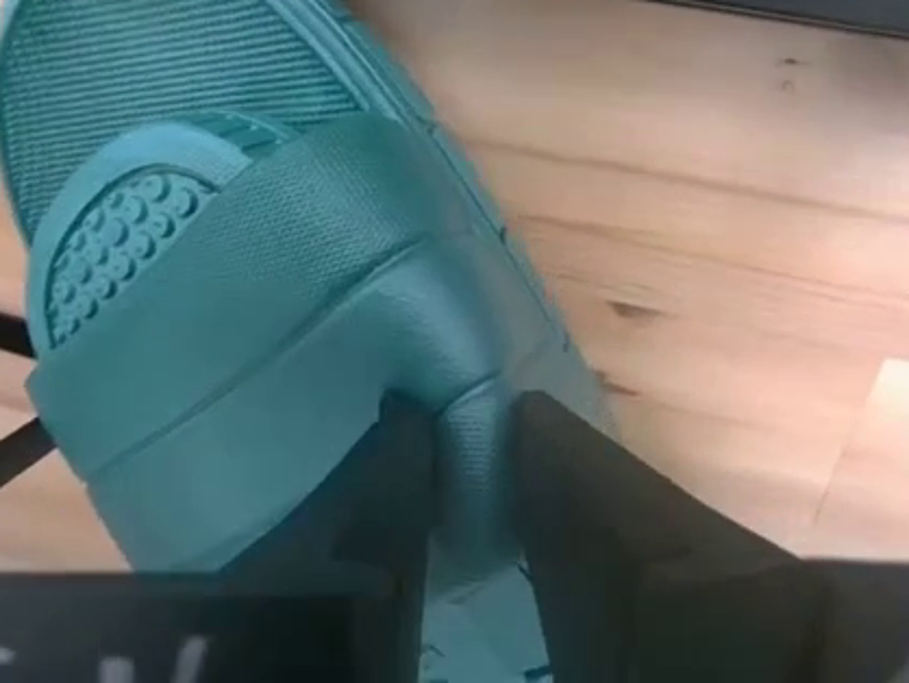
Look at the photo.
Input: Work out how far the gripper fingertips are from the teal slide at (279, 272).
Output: roughly 3.8 centimeters
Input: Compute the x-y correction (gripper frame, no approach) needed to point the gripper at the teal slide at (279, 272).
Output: left 3.1 centimeters, up 2.0 centimeters
